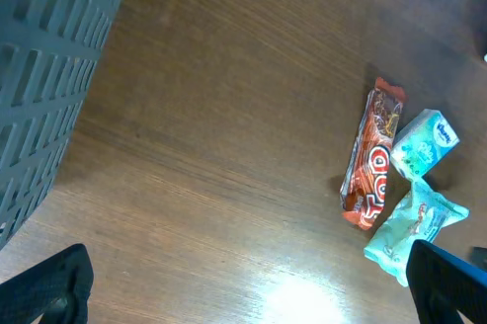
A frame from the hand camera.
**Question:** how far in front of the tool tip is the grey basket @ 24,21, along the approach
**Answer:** 6.2 centimeters from the fingertips.

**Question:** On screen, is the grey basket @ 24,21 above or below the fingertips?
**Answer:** In the image, the grey basket @ 24,21 is above the fingertips.

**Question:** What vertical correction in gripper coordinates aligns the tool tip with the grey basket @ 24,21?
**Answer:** Move the gripper 6.2 centimeters up.

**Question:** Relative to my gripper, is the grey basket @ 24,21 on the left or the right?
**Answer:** Left!

